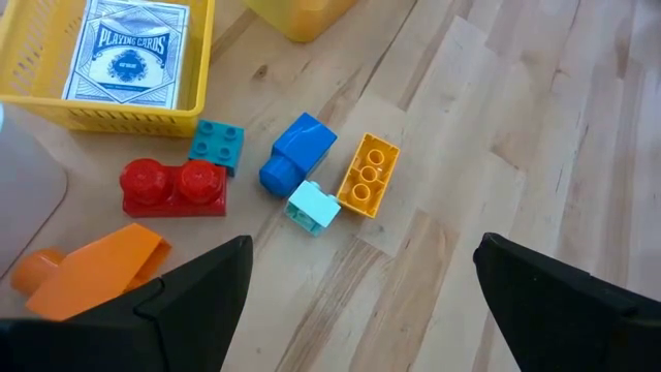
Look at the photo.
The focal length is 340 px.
The blue brick at (x=217, y=146) stays where it is. Does the yellow rectangular plastic brick at (x=366, y=181) need to be moved left or right to reach it?

left

From what you can see, is the yellow rectangular plastic brick at (x=366, y=181) narrow enough to fit between fingers opened to 1.7 cm?

no

